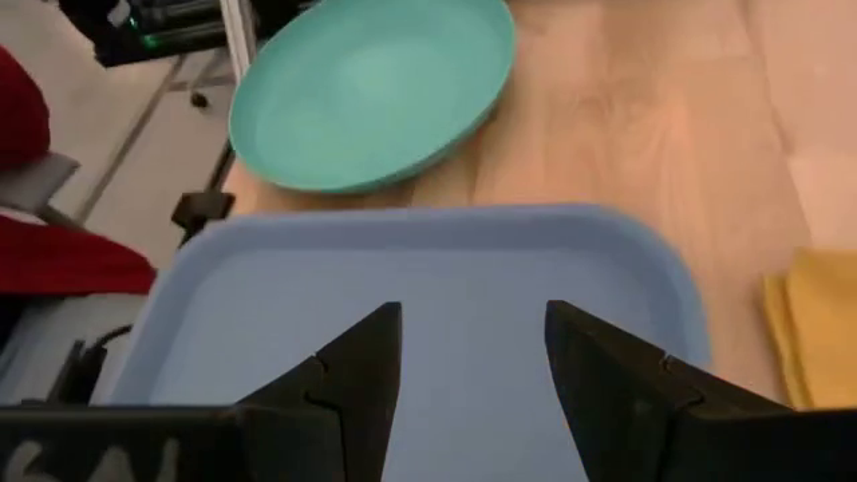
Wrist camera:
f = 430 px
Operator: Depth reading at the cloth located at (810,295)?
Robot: Its depth is about 20.5 cm.
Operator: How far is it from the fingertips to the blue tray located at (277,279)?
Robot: The fingertips are 24.1 cm from the blue tray located at (277,279).
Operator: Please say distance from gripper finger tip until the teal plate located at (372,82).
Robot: I'd put it at 34.1 cm.
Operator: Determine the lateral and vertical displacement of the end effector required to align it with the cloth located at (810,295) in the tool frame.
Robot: To center the cloth located at (810,295) on the tool axis, the gripper moves 17.1 cm right and 3.9 cm down.
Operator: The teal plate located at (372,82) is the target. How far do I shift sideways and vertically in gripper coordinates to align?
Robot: To center the teal plate located at (372,82) on the tool axis, the gripper moves 6.4 cm left and 5.5 cm up.
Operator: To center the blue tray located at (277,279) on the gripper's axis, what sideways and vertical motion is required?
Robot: The in-plane displacement from the gripper axis to the blue tray located at (277,279) amounts to 12.2 cm left and 8.0 cm down.
